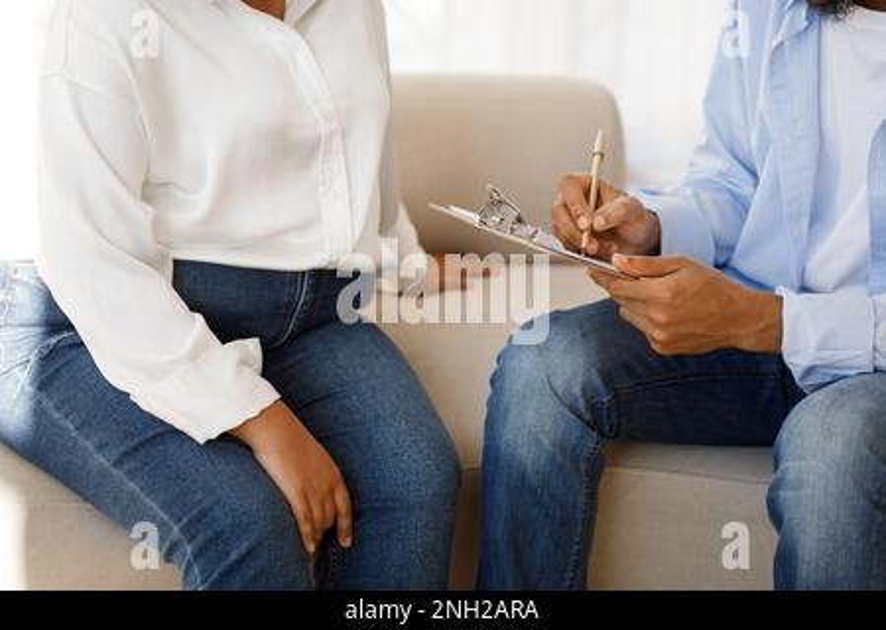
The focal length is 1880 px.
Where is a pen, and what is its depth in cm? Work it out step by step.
Position in the image: (593, 188)
Endpoints: (583, 254), (601, 130)
Size in the image = √((601 − 583)² + (254 − 130)²) = 125 px
Physical size ≈ 15.5 cm
Depth = focal length × physical size ÷ size in the image = 1880 × 15.5 ÷ 125 = 233.1 cm
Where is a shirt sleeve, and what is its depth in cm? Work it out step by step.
Position in the image: (128, 272)
Endpoints: (46, 79), (211, 438)
Size in the image = √((211 − 46)² + (438 − 79)²) = 395 px
Physical size ≈ 46.4 cm
Depth = focal length × physical size ÷ size in the image = 1880 × 46.4 ÷ 395 = 220.8 cm
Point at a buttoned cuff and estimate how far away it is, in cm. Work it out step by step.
Position in the image: (211, 392)
Endpoints: (148, 412), (260, 377)
Size in the image = √((260 − 148)² + (412 − 377)²) = 117 px
Physical size ≈ 13.8 cm
Depth = focal length × physical size ÷ size in the image = 1880 × 13.8 ÷ 117 = 221.7 cm
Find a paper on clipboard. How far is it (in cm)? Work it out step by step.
Position in the image: (530, 239)
Endpoints: (432, 205), (634, 278)
Size in the image = √((634 − 432)² + (278 − 205)²) = 215 px
Physical size ≈ 26.0 cm
Depth = focal length × physical size ÷ size in the image = 1880 × 26.0 ÷ 215 = 227.3 cm
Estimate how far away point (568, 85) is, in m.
3.236
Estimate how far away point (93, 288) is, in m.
2.202
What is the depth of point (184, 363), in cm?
221.5
